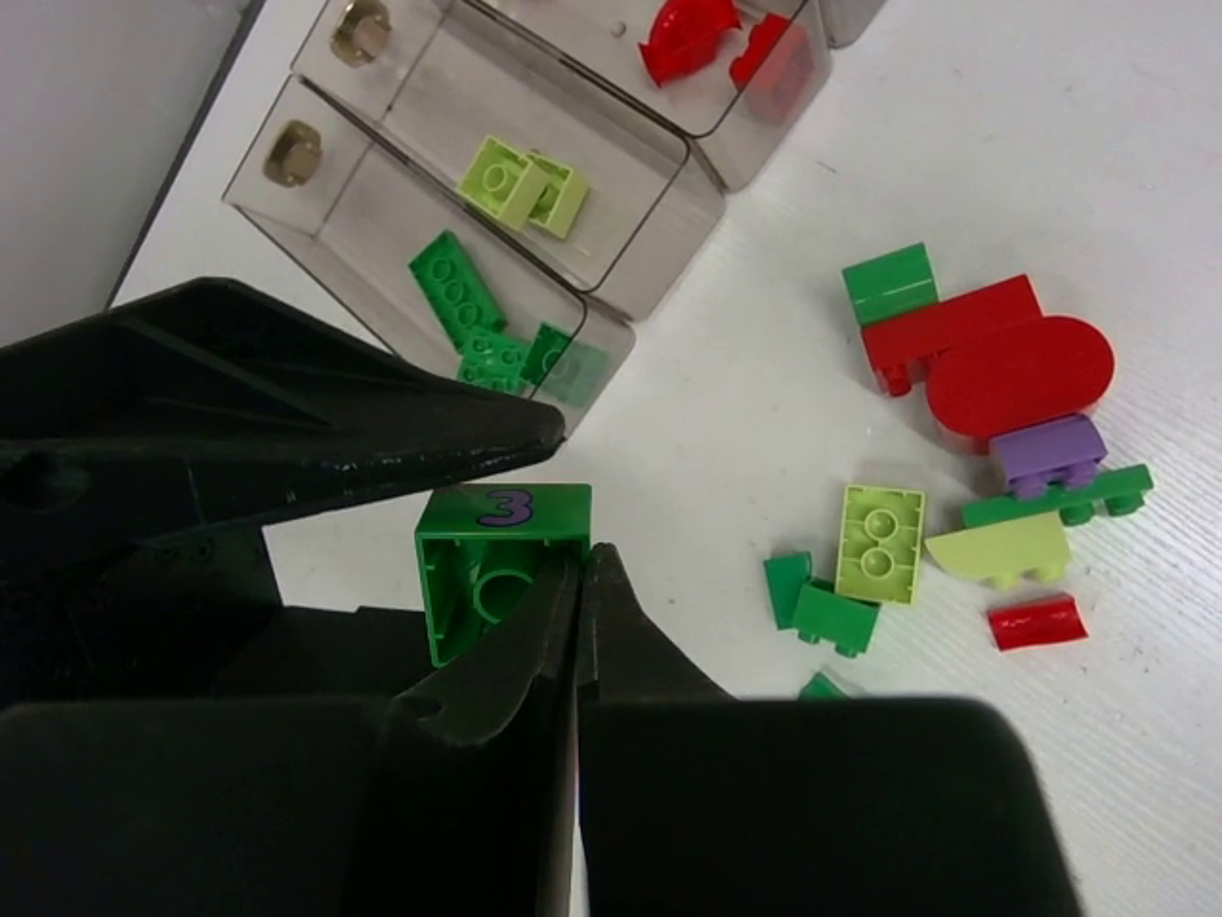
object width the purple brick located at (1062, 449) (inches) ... 0.8
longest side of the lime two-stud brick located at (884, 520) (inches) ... 1.8
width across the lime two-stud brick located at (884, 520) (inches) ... 1.2
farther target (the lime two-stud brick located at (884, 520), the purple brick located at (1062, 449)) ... lime two-stud brick
